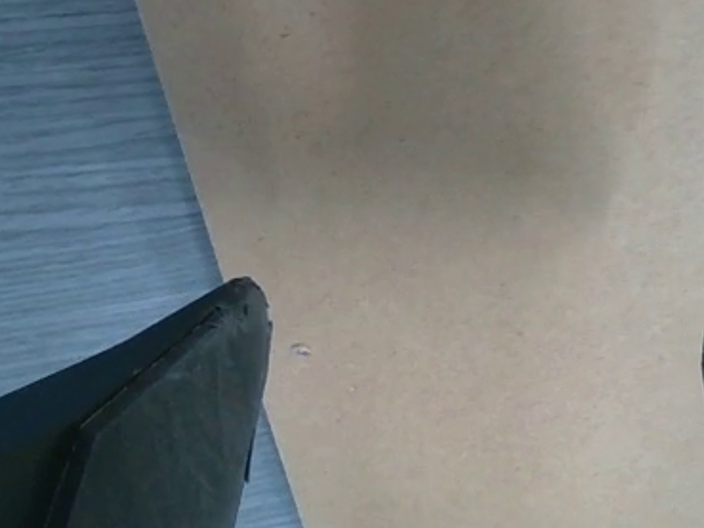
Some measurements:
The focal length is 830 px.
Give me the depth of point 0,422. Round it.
roughly 0.09 m

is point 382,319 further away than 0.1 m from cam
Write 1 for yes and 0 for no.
1

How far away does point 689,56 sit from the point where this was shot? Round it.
roughly 0.20 m

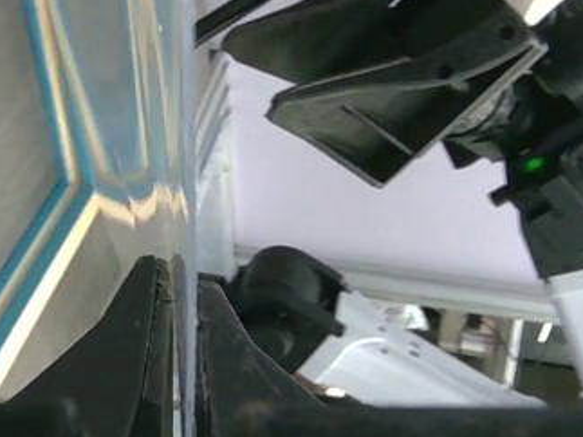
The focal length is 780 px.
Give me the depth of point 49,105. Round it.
roughly 0.41 m

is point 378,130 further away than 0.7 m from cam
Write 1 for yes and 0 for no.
0

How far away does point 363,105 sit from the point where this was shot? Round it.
roughly 0.36 m

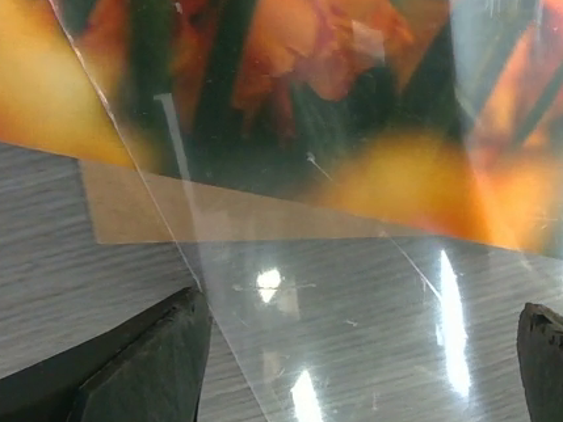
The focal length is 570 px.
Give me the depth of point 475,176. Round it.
roughly 0.14 m

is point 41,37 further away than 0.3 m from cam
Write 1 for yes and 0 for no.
0

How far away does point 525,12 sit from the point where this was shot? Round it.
roughly 0.12 m

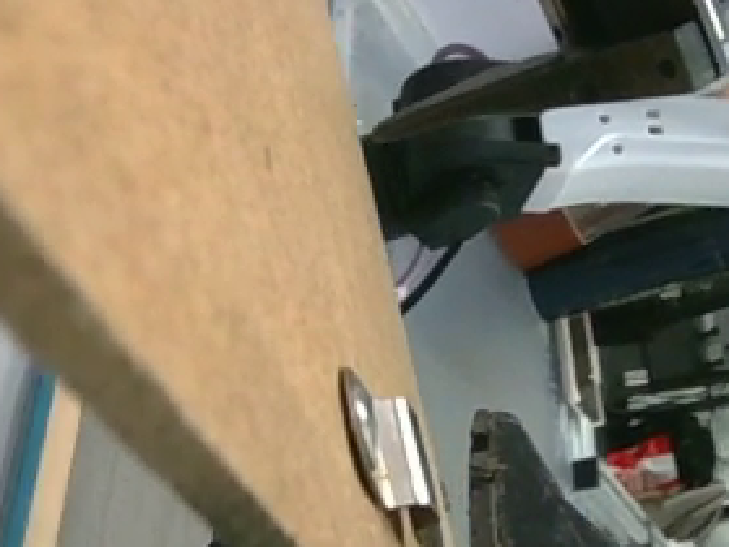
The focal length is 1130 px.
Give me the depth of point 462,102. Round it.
roughly 0.41 m

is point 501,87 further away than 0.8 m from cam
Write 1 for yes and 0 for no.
0

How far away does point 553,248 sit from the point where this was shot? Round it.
roughly 1.02 m

